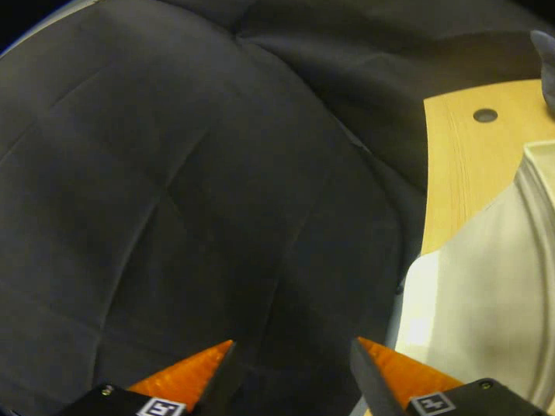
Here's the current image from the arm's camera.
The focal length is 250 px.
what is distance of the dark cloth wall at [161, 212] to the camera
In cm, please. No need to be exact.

approx. 53cm

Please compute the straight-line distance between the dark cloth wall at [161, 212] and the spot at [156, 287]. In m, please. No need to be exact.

approx. 0.19m

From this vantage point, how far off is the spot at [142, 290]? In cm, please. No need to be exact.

approx. 47cm

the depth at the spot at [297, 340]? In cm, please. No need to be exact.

approx. 63cm

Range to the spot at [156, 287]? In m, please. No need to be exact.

approx. 0.49m

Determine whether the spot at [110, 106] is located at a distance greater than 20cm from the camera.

yep

